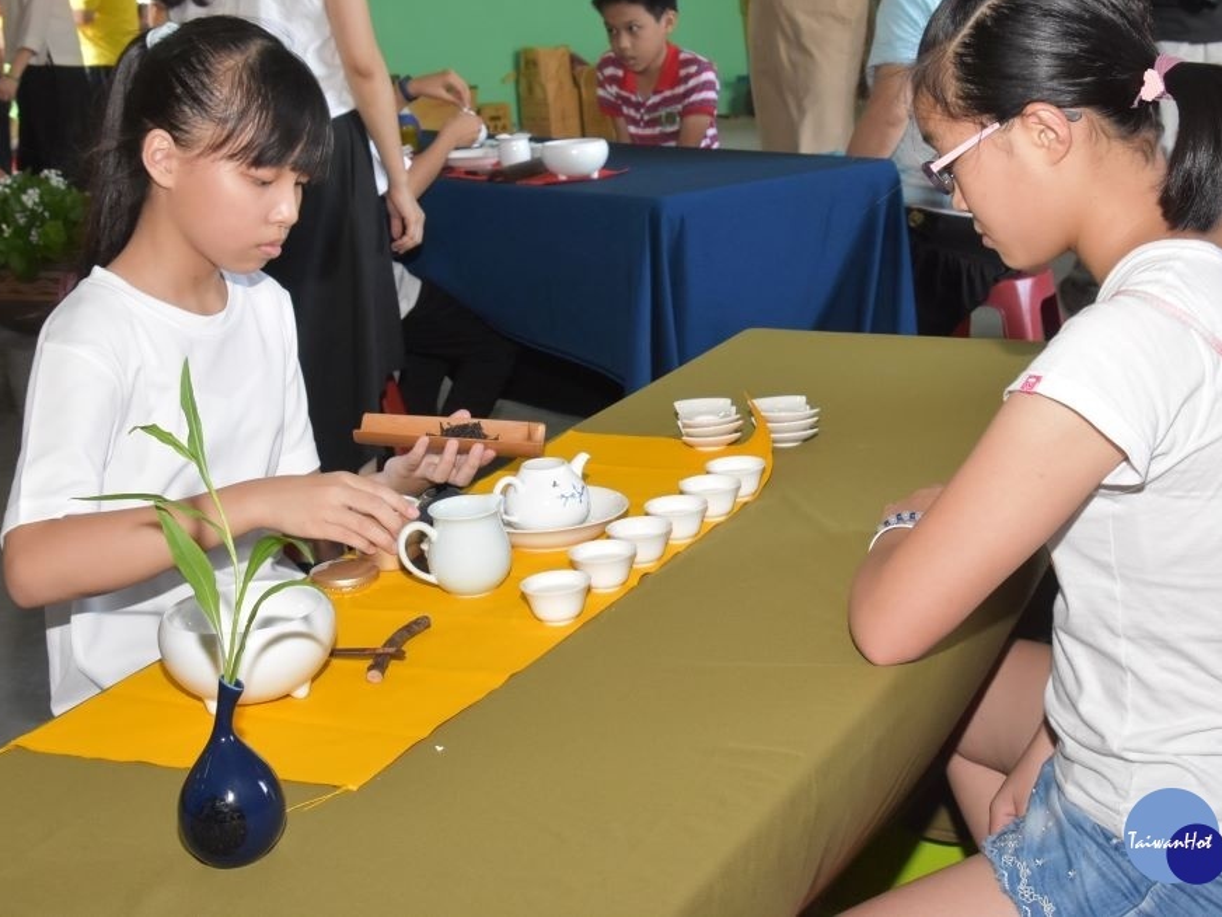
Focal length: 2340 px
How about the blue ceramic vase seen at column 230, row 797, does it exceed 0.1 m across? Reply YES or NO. NO
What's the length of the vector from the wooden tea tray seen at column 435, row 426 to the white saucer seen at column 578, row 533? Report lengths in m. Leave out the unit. 0.20
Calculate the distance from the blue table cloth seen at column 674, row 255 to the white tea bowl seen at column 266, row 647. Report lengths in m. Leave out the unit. 1.95
